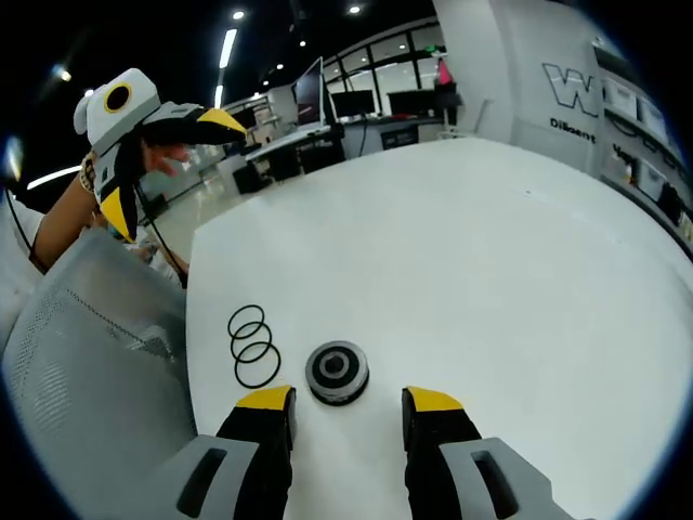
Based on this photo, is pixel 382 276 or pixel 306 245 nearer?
pixel 382 276

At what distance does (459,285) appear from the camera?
19.4 cm

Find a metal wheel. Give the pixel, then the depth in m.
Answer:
(338, 372), 0.134 m

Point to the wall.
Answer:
(509, 66)

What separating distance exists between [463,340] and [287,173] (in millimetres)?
3582

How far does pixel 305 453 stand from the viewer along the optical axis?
11.1 cm

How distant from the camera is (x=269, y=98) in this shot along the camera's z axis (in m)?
3.738

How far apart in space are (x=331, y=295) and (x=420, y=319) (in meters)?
0.085

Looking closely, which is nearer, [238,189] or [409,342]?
[409,342]

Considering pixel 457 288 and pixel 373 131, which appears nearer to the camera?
pixel 457 288

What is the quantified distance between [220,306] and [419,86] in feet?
12.264

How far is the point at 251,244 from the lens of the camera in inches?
12.85

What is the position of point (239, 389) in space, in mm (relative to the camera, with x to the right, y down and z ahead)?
(-87, 91, 152)

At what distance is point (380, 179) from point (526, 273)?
1.126 feet

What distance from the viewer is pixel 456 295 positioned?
0.612ft

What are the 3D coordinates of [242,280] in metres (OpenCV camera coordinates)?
(-0.133, 0.005, 0.262)

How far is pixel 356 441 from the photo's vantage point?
0.376 feet

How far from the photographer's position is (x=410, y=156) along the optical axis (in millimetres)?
566

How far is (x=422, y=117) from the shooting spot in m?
1.845
